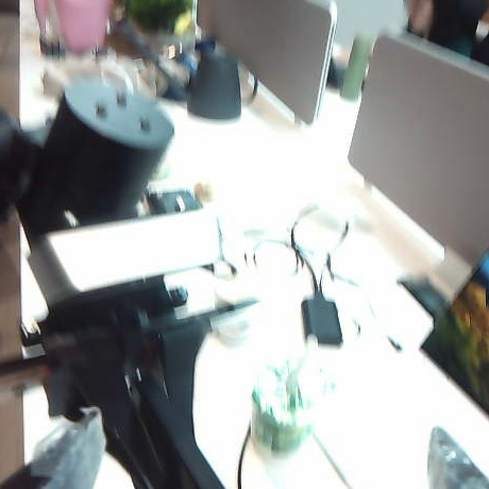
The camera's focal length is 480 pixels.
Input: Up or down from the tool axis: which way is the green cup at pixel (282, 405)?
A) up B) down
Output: B) down
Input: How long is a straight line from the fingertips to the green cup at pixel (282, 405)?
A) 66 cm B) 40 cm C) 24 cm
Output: B) 40 cm
